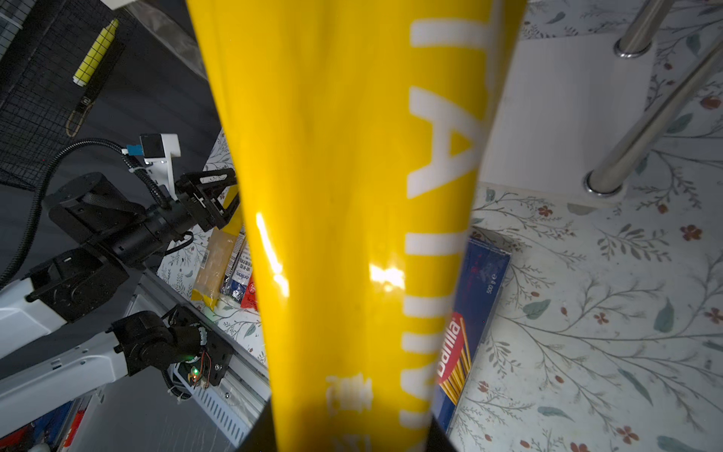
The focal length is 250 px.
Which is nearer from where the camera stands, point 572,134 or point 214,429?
point 572,134

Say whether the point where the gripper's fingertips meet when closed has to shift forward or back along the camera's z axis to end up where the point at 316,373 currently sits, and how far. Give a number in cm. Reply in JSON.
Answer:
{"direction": "back", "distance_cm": 3.9}

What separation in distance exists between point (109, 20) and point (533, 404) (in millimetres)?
888

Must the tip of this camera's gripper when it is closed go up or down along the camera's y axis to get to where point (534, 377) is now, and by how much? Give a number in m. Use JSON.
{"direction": "down", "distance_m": 0.121}

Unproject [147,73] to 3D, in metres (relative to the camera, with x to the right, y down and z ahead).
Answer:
(-0.477, -0.327, 0.599)

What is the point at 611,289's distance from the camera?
28.7cm

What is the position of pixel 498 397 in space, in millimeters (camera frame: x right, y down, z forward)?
(182, 201, 305)

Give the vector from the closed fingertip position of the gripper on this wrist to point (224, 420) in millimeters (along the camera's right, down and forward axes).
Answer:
(-224, 289, 364)

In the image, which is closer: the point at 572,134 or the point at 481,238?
the point at 572,134

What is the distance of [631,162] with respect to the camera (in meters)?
0.231

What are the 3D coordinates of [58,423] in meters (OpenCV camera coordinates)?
(-0.762, 0.500, 0.662)

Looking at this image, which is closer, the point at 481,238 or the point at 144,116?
the point at 481,238

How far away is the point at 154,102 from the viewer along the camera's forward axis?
62.4 cm

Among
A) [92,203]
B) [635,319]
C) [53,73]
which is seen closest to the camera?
[635,319]

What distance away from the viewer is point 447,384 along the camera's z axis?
297 mm

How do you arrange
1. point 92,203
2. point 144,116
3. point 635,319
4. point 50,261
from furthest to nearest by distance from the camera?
point 144,116
point 50,261
point 92,203
point 635,319

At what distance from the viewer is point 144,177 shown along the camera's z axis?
1.174 feet

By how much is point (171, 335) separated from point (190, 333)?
34 millimetres

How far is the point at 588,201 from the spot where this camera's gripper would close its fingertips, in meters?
0.317

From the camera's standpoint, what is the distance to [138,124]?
1.995 ft

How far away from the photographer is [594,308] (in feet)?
0.948

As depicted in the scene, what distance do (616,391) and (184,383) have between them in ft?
2.265

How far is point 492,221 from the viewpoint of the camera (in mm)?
360

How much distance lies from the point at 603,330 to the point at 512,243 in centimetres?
12.2

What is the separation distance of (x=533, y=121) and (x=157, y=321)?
650 millimetres

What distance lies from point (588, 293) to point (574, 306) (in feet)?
0.066

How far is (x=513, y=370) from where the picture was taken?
0.306 meters
